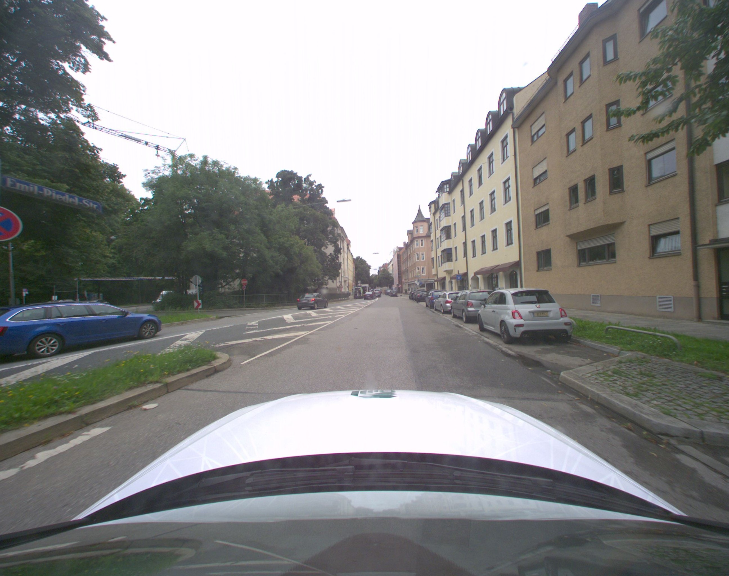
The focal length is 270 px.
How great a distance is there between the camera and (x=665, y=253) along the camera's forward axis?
1008 centimetres

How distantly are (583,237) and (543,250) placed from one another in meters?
3.58

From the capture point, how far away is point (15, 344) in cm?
664

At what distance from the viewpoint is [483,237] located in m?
27.7

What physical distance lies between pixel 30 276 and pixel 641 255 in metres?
77.4

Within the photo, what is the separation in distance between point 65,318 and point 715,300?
1971 cm

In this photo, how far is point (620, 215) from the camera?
11611 millimetres

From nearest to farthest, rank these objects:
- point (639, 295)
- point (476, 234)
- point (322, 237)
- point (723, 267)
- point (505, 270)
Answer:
point (723, 267)
point (639, 295)
point (505, 270)
point (476, 234)
point (322, 237)

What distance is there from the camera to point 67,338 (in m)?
7.64

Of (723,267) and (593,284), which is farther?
(593,284)

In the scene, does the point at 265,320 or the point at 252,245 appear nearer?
the point at 265,320

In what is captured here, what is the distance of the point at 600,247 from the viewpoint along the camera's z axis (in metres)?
15.6

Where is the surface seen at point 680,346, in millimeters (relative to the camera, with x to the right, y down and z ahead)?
(5980, 1142, 5249)

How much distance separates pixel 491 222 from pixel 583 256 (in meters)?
11.7

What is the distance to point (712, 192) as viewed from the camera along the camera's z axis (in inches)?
338

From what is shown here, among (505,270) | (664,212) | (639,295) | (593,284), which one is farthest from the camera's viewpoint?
(505,270)

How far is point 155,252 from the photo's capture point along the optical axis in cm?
2522

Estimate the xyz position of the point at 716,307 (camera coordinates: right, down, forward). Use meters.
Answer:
(10.89, 0.65, 8.57)

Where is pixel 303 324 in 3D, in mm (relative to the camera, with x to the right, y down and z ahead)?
(-3061, 1760, 12697)

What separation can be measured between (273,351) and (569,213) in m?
15.6

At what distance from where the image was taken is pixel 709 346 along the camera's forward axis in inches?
209

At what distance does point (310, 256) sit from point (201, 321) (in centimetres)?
2012
